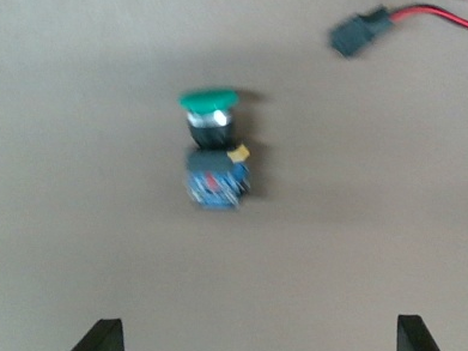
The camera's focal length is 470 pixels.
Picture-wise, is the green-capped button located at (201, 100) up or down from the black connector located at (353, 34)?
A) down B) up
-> A) down
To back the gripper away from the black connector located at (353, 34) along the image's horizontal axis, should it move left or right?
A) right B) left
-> B) left
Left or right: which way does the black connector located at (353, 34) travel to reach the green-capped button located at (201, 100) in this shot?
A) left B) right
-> A) left
